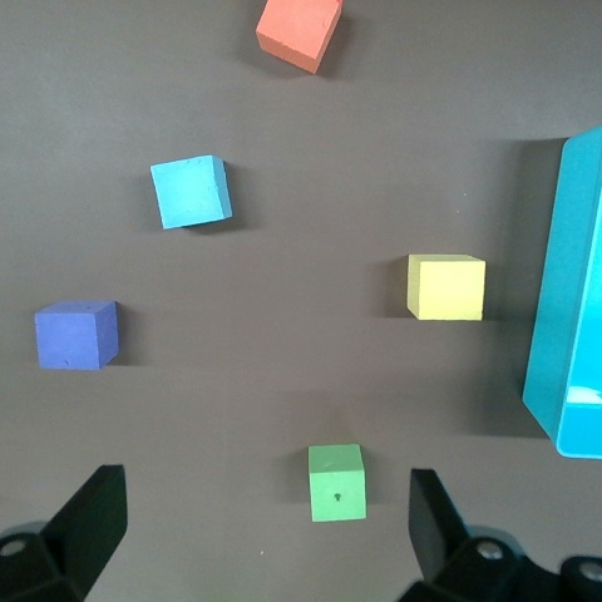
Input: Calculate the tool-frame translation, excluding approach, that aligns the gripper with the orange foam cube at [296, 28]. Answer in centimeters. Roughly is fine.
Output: 1 cm right and 28 cm up
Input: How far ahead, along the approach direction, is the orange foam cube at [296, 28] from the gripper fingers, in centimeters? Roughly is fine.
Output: about 31 cm
